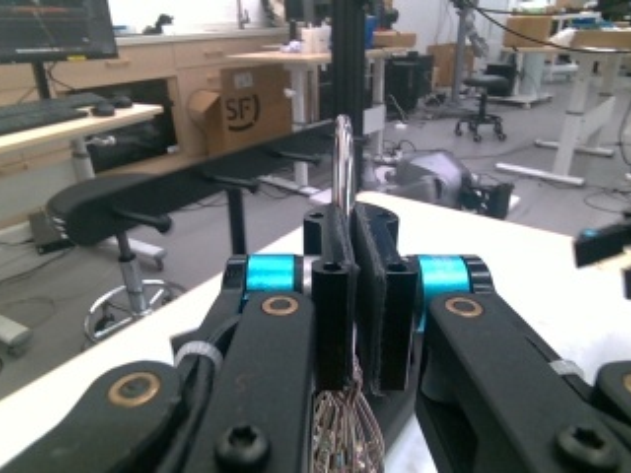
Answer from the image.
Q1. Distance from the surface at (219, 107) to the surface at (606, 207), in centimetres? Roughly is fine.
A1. Approximately 210 centimetres.

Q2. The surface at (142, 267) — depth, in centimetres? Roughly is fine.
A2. Approximately 176 centimetres.

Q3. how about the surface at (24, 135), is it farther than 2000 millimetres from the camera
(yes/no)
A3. No.

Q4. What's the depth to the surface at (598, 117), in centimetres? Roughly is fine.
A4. Approximately 250 centimetres.

